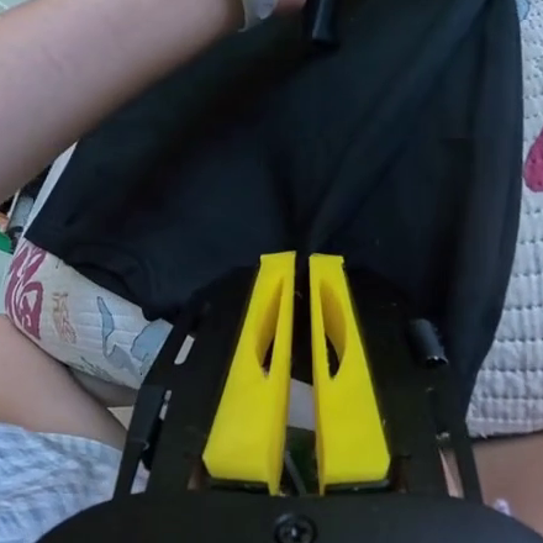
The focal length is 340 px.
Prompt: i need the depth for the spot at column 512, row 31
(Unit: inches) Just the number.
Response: 6.0

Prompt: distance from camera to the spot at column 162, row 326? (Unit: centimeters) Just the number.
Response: 28.3

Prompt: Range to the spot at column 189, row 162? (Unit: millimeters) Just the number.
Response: 284

